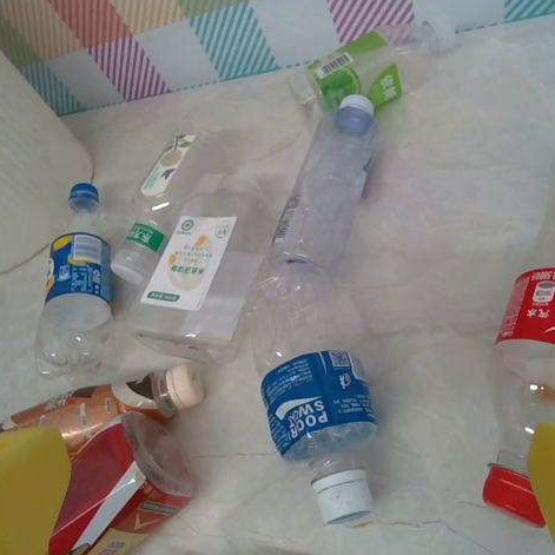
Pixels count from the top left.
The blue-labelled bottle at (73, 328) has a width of 2.1 inches.
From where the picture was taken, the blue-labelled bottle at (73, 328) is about 15.3 inches away.
